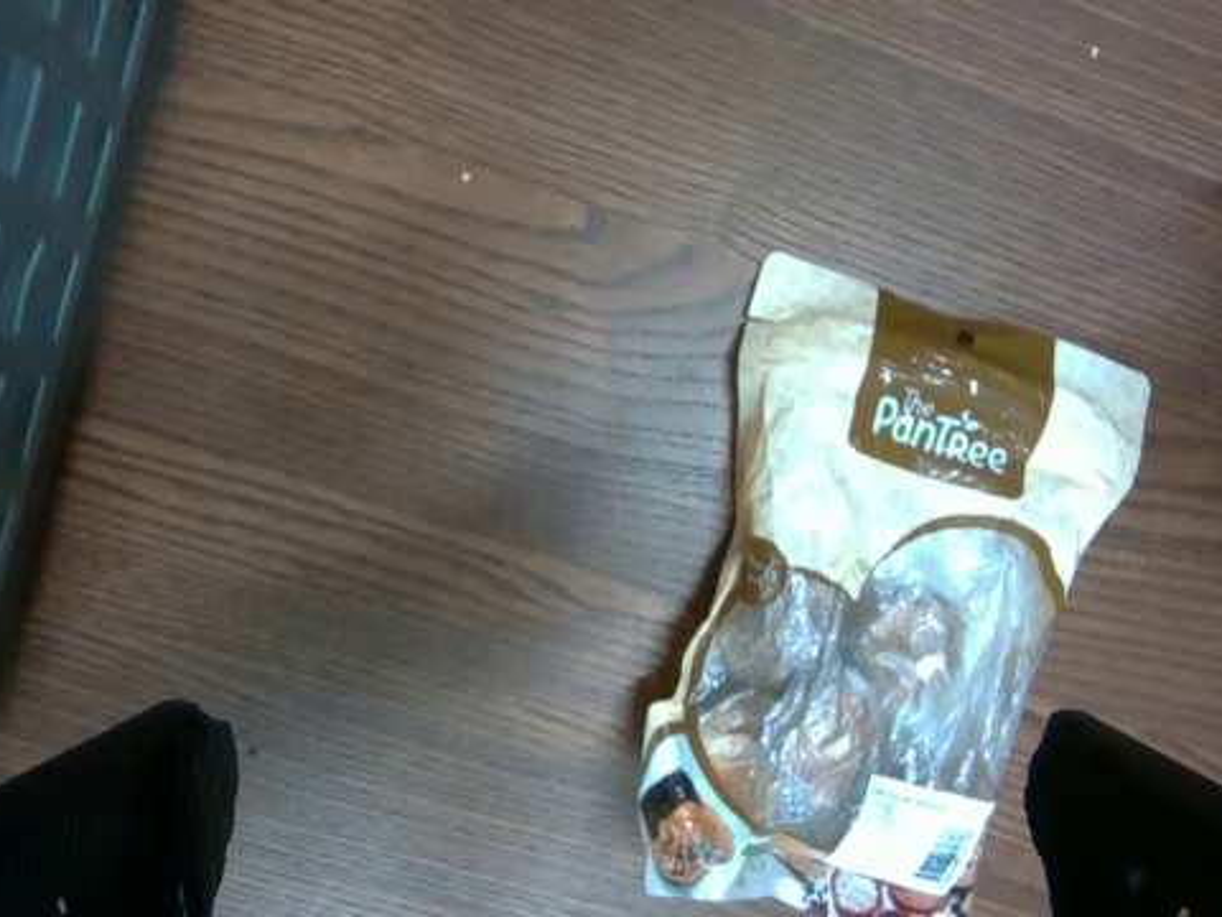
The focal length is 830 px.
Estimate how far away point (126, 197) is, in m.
0.264
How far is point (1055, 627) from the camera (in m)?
0.320
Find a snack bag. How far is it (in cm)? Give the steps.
Position in the image: (943, 431)
Edge pixels: (722, 575), (1043, 655)
Size in the image = sqrt((1043 - 722)**2 + (655 - 575)**2) = 331 px
Real size ~ 11.9 cm
Depth = focal length * real size / size in the image = 830 * 11.9 / 331 = 29.8 cm
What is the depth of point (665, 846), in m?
0.281
